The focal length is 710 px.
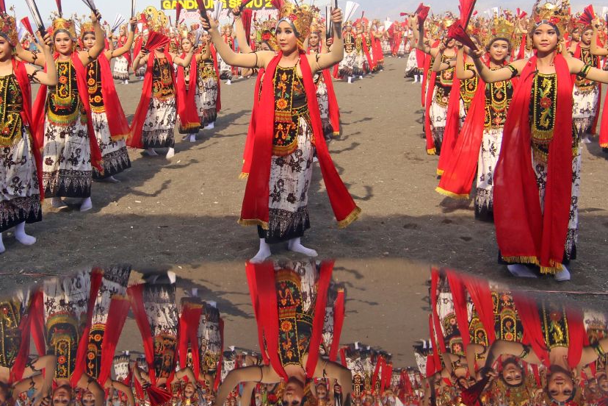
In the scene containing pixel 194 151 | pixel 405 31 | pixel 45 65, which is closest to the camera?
pixel 45 65

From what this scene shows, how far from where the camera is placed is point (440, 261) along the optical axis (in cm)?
568

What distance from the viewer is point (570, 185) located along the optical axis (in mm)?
5095

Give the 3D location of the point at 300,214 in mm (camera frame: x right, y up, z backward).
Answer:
(-28, -92, -5687)

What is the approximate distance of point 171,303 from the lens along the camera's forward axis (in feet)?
15.6

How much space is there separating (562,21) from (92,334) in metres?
4.04

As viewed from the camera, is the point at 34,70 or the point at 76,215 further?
the point at 76,215

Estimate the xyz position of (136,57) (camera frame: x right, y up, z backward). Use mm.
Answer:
(-2452, 2140, -10288)

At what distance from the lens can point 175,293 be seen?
4.98 metres

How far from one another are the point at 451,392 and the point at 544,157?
2.34 m

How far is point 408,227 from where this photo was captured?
21.9 feet

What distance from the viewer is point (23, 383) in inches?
138

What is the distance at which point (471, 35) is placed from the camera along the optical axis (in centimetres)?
760

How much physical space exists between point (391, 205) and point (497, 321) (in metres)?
3.21

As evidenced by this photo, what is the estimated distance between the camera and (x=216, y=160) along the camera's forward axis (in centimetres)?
1003

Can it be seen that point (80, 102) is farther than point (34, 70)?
Yes

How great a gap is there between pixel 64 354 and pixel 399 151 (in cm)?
740

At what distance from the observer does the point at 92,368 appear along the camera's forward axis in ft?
12.0

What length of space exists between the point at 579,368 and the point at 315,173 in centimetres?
577

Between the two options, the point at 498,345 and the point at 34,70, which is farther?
the point at 34,70

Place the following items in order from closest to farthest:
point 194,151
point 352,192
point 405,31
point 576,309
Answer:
point 576,309 < point 352,192 < point 194,151 < point 405,31

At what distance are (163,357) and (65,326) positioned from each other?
0.81 meters

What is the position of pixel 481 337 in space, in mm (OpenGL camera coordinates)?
(1022, -779, -4127)
